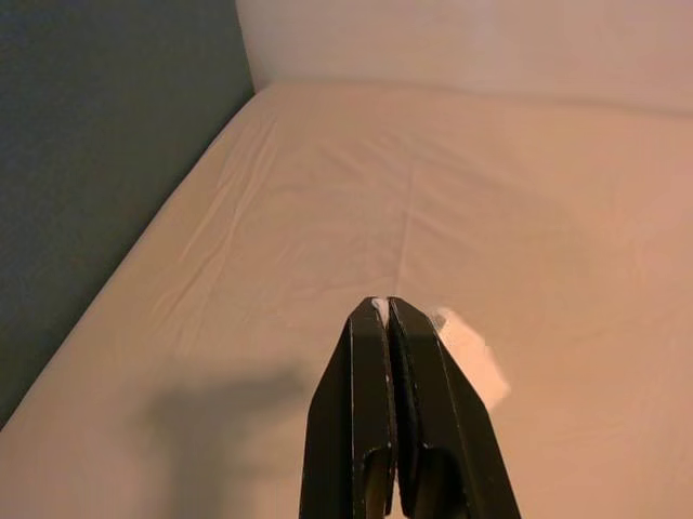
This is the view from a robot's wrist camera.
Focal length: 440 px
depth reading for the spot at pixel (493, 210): 59.6 cm
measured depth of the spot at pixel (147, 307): 53.3 cm
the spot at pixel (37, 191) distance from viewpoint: 46.4 cm
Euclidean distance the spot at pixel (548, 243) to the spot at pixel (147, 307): 50.0 cm
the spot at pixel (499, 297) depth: 50.0 cm
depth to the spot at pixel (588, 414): 40.1 cm
